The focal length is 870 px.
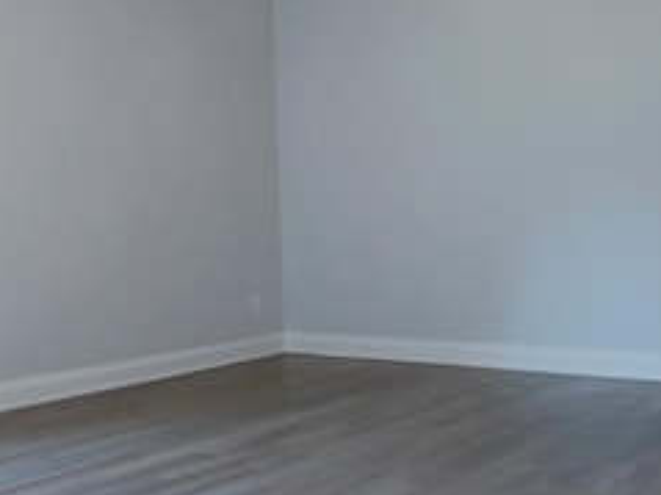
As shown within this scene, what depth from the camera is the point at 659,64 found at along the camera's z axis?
4854 millimetres

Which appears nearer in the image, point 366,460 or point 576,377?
point 366,460

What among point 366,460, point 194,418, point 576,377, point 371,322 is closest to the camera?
point 366,460

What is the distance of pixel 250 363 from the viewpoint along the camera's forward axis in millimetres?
5868

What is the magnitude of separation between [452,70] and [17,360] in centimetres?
314

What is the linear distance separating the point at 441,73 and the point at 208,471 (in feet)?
10.7

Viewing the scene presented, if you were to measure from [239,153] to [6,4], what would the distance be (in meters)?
1.91

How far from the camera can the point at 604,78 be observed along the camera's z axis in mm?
5029

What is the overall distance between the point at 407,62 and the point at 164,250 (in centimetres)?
200

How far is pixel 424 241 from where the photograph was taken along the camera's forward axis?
574cm

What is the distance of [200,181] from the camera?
571 centimetres

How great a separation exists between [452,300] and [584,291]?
87 cm

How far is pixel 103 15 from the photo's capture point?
16.6ft

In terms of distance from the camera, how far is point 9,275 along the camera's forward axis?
14.9ft

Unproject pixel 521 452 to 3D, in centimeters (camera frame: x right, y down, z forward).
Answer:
(75, 81, 345)

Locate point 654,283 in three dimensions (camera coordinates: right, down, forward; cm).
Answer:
(179, 20, 489)

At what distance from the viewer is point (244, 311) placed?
605cm

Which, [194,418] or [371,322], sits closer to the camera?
[194,418]

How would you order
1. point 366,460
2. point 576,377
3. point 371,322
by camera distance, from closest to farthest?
point 366,460
point 576,377
point 371,322

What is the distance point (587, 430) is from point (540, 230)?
1.72m

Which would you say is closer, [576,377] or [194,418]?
[194,418]

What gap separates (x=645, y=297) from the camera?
16.1 feet

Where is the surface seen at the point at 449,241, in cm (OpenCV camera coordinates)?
(76, -3, 563)
